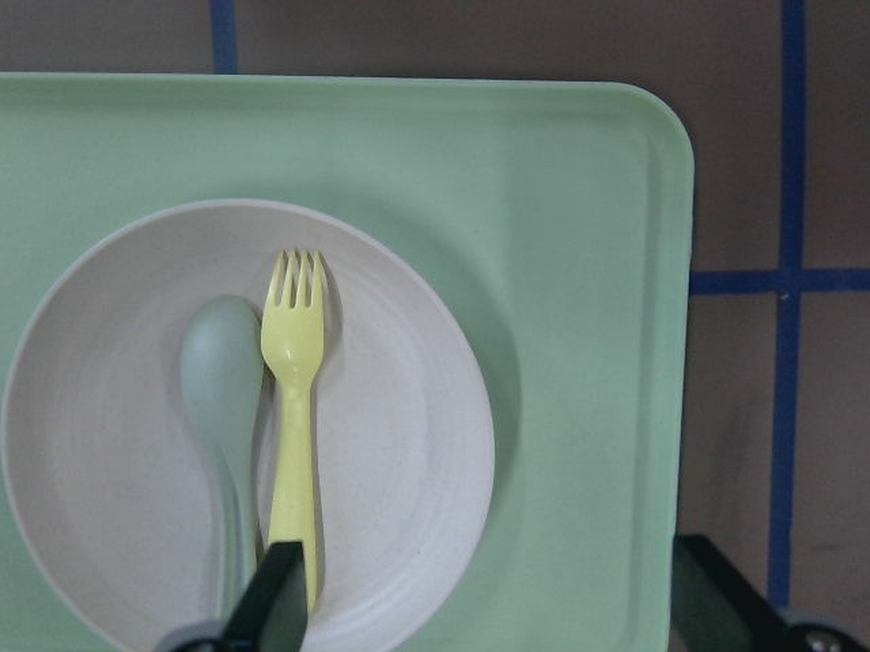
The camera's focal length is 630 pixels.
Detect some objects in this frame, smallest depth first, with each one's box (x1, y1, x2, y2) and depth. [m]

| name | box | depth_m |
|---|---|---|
| yellow fork | [261, 250, 325, 613] | 0.257 |
| grey-green spoon | [181, 296, 264, 615] | 0.258 |
| light green tray | [0, 75, 693, 652] | 0.271 |
| white plate | [3, 200, 493, 652] | 0.276 |

